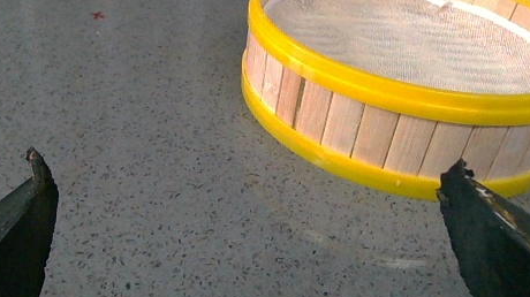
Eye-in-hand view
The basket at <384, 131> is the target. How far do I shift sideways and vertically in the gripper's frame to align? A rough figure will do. 0.08 metres right, 0.07 metres down
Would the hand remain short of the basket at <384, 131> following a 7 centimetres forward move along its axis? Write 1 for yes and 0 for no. 1
